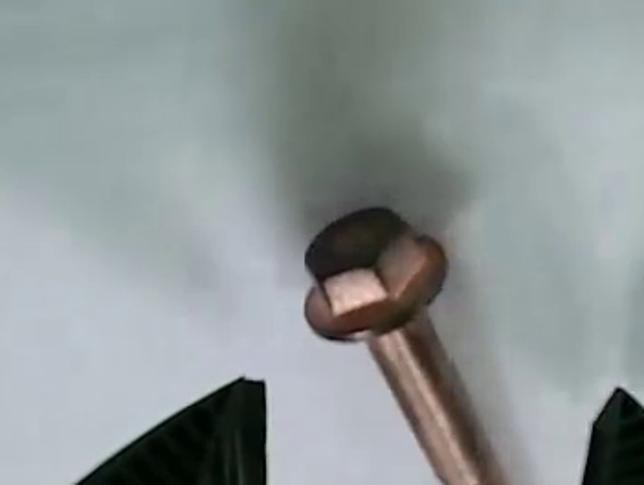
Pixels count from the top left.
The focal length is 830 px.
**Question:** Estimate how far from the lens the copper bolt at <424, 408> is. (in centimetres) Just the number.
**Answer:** 13.2

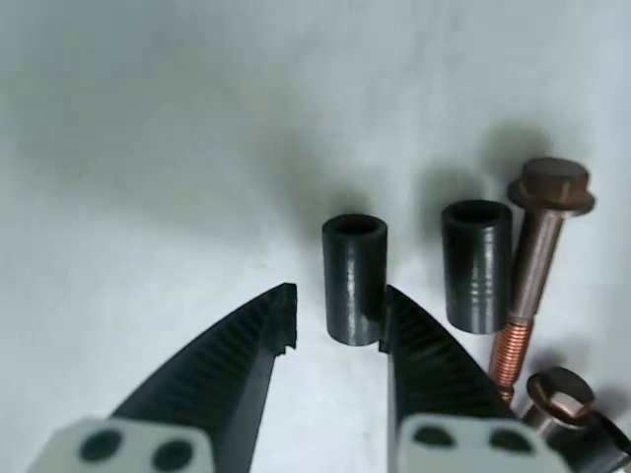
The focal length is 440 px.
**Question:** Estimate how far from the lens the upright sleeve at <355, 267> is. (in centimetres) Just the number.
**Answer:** 11.7

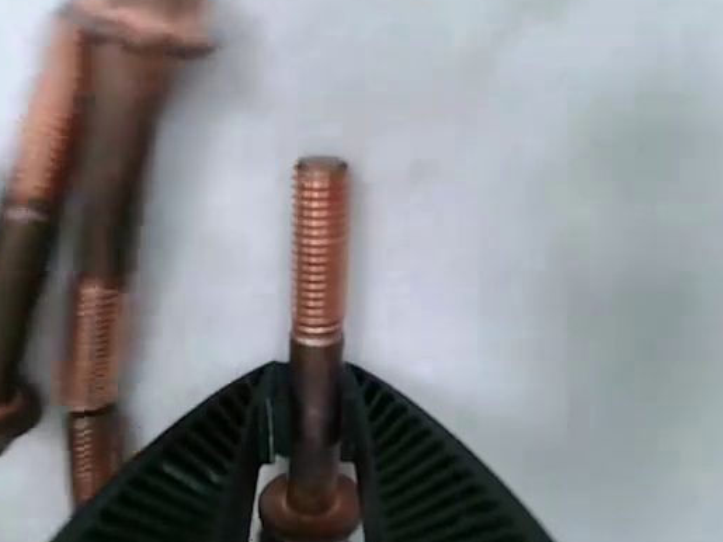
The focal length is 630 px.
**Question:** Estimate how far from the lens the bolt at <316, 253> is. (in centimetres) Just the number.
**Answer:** 11.0

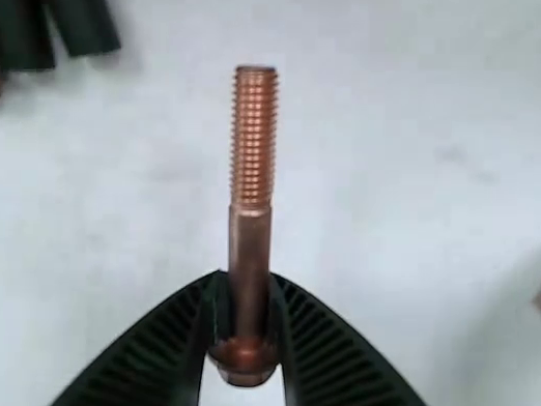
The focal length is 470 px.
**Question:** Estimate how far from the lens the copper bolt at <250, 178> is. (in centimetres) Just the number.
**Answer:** 11.4

